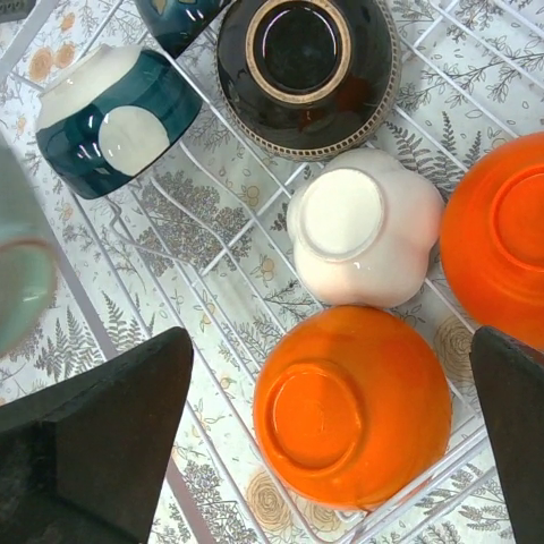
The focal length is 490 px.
Estimate the orange bowl at pixel (354, 401)'s real width, not how big it looks in the image.
approximately 10.2 centimetres
how far apart the orange bowl at pixel (354, 401) and the dark patterned bowl at pixel (306, 57)
approximately 17.1 centimetres
